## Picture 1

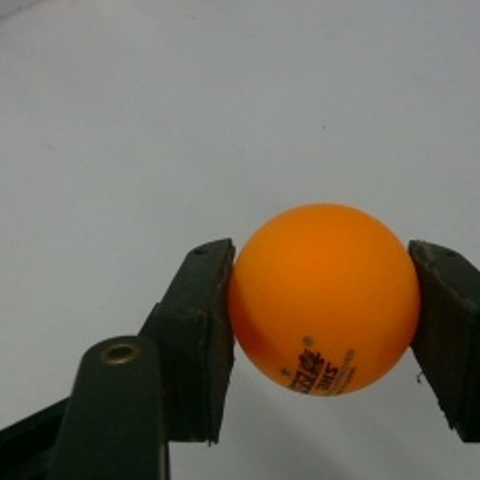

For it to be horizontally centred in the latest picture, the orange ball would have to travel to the left.
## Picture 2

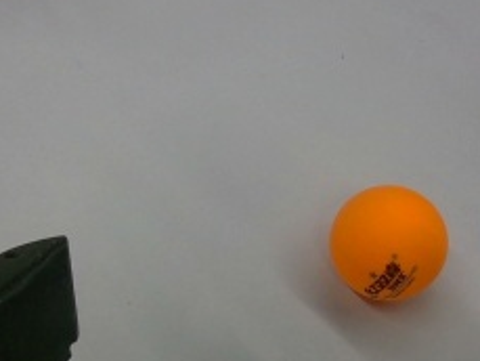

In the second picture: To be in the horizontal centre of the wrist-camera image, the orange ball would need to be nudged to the left.
